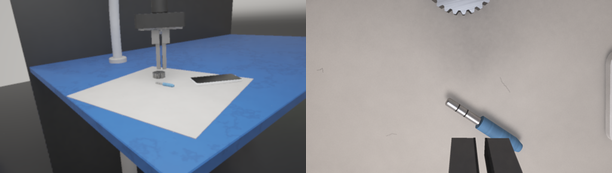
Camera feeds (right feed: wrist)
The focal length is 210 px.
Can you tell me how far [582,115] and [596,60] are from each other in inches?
1.70

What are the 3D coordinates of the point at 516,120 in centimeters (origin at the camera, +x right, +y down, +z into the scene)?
(4.5, 2.7, 16.8)

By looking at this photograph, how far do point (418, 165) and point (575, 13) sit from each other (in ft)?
0.545

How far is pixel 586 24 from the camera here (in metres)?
0.146

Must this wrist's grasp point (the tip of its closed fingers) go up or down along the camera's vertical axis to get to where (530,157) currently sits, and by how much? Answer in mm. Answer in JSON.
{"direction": "down", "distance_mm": 27}

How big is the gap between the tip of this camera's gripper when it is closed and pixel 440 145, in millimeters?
67

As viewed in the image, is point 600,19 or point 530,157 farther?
point 530,157

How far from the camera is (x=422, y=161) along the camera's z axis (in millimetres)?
180

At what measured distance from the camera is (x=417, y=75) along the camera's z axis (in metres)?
0.159

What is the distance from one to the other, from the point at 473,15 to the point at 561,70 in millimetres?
75

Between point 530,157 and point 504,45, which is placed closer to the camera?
point 504,45

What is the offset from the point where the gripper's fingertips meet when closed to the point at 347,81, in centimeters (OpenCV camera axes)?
(-9.5, -3.6, 4.6)

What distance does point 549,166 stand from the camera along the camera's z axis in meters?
0.179

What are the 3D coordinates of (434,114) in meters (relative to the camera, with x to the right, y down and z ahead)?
(-0.019, 0.022, 0.167)

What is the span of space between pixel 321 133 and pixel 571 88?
20.0 cm

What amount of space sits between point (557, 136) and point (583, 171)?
4.2cm

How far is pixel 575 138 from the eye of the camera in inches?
6.74

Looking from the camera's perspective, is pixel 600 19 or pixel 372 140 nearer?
pixel 600 19

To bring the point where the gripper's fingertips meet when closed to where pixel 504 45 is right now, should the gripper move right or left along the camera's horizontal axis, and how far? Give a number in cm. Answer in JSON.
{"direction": "right", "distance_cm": 2.1}

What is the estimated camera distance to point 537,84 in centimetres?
15.9

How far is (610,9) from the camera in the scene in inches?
5.65

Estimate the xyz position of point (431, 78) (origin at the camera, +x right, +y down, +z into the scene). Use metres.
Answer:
(-0.021, -0.006, 0.159)

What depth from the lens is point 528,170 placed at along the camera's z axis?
18.0cm

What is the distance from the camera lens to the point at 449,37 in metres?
0.150

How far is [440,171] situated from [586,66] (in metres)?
0.142
